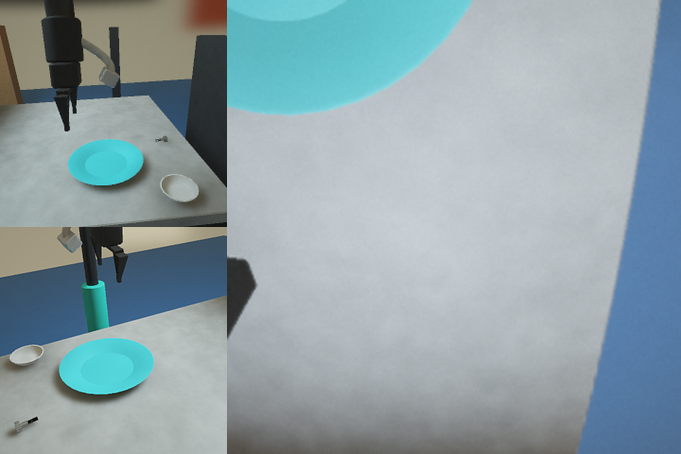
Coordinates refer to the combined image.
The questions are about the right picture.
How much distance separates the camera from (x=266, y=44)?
0.771 feet

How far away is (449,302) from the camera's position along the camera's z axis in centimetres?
35.2

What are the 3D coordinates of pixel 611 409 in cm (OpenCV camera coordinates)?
(62.8, 76.7, 203.8)

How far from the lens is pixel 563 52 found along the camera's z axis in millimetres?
243

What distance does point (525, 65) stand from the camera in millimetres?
248

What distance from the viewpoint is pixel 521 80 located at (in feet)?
0.830

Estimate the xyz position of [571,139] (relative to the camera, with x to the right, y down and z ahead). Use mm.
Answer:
(62, -46, 273)

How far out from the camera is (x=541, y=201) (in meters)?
0.299

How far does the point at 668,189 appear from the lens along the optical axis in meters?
1.352

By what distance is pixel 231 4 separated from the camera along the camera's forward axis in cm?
22.6

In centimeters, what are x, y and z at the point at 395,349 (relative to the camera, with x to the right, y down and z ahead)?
(-4.4, 9.1, 38.5)

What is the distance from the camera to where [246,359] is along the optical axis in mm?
404
